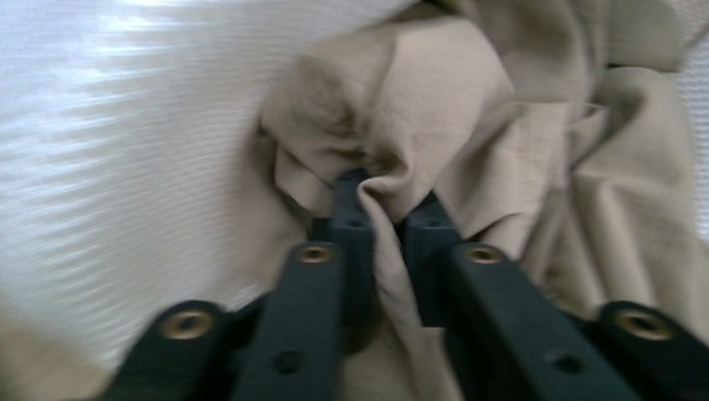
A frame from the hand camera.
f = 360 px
The difference in camera distance, the point at 208,286 minus the point at 383,228, is 0.049 m.
The difference in camera distance, the point at 433,77 minus the point at 316,298, is 0.028 m.
The difference in camera distance, the point at 393,94 minus the point at 315,353, is 0.037 m.
